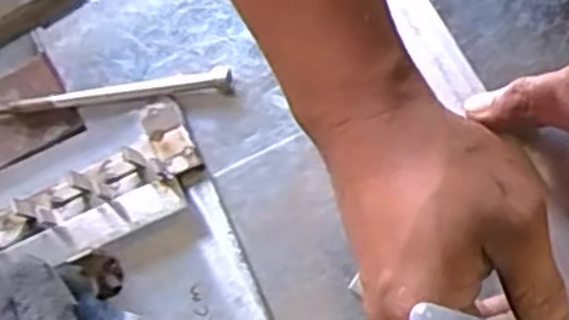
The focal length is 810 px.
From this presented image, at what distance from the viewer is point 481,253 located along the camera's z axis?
0.312 m

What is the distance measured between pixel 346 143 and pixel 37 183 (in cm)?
19.9

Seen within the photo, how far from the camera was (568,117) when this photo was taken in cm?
37.6

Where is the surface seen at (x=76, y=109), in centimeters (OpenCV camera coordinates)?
(-11.3, -2.7, 46.7)

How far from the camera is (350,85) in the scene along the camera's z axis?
33.1 cm

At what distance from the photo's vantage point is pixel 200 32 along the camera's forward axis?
1.533 ft

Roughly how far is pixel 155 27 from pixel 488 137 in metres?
0.219

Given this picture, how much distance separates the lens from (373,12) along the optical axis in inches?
13.26

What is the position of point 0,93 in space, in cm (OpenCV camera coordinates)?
(-15.6, -3.6, 47.9)

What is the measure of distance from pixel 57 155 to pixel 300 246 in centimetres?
14.3

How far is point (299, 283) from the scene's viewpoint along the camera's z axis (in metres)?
0.427

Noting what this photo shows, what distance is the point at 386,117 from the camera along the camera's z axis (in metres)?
0.328

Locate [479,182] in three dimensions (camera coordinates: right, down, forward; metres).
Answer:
(0.078, 0.009, 0.316)

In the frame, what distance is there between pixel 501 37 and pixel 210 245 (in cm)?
19.4

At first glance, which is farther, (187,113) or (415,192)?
(187,113)

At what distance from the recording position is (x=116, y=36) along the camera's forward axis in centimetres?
47.3

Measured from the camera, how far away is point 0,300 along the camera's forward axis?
1.360ft

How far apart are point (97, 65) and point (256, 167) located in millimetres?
108

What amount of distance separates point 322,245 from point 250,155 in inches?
2.47
